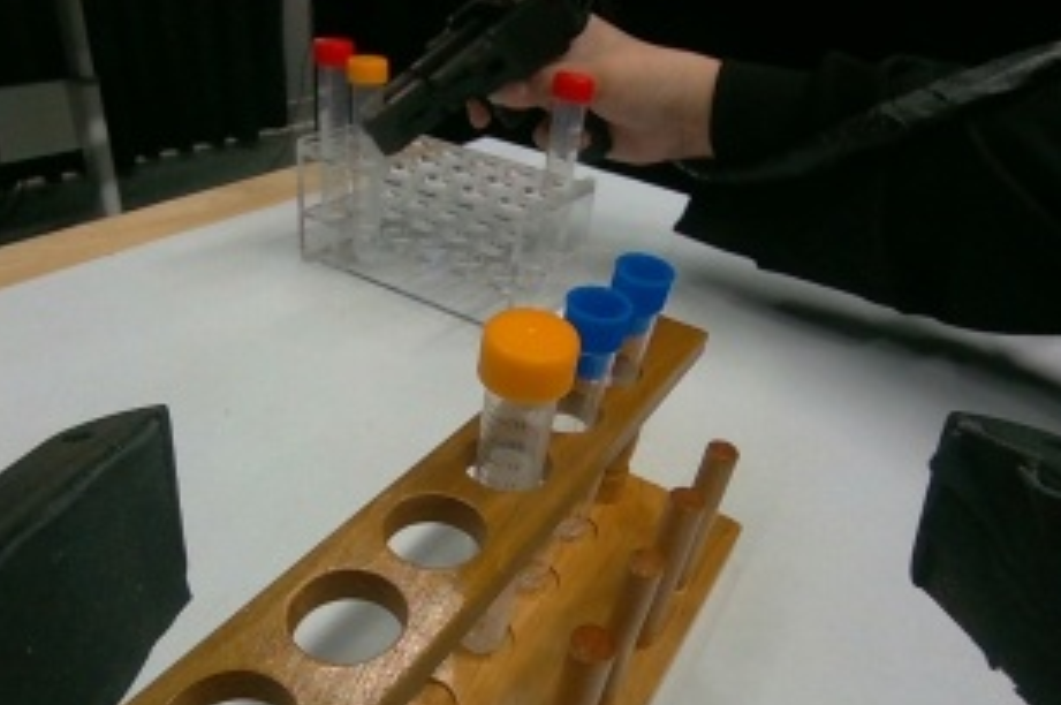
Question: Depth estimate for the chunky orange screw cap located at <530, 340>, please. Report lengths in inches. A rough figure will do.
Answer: Approx. 6 inches.

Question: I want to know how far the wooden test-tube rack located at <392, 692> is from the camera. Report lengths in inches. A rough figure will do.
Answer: Approx. 5 inches.

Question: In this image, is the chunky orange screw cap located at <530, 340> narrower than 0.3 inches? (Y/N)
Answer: N.

